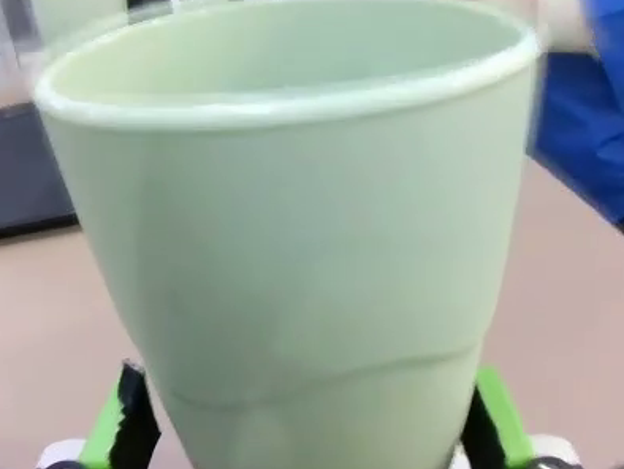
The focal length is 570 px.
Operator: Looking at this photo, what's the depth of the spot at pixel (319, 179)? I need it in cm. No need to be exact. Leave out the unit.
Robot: 6
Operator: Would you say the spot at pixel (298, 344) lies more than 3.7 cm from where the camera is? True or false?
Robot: true
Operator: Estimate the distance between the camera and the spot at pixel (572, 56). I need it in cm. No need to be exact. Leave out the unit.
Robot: 49
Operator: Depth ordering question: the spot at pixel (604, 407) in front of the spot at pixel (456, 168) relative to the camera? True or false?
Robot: false
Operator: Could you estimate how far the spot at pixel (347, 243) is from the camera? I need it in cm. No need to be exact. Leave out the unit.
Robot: 7
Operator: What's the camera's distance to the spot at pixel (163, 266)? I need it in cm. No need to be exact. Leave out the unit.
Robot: 7
